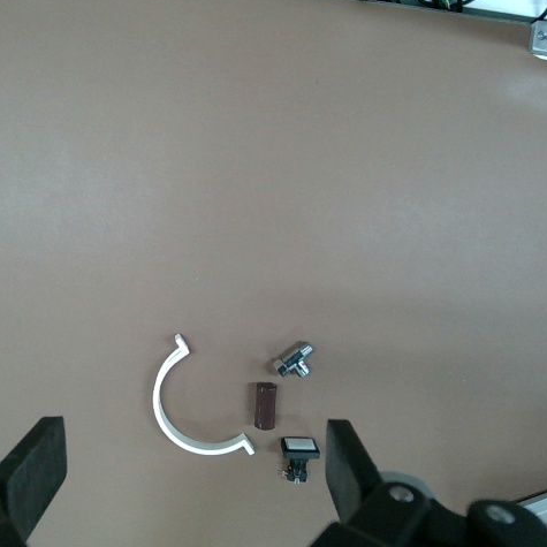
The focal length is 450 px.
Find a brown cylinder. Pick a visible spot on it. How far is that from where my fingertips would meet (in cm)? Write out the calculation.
Where the fingertips would meet: pixel (195, 444), depth ≈ 16.4 cm
Brown cylinder: pixel (264, 388), depth ≈ 62.3 cm
Ahead = object depth − fingertip depth = 62.3 − 16.4 = 45.9 cm
Right of the fingertips ≈ 6.7 cm
Down from the fingertips ≈ 9.6 cm
Distance = √(ahead² + right² + down²) = √(45.9² + 6.7² + 9.6²) = 47.4 cm
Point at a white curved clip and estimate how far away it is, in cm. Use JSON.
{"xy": [238, 442], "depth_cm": 63.1}
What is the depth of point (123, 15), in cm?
59.8
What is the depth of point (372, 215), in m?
0.638
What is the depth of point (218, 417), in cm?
64.5
